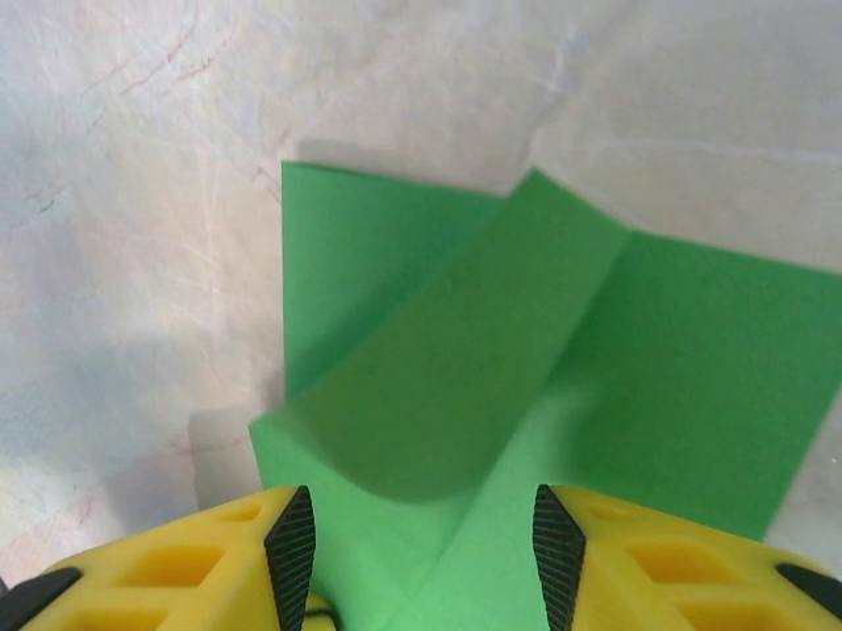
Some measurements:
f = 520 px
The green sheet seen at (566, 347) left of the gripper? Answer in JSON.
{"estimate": false}
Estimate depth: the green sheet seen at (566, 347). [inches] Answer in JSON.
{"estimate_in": 3.1}
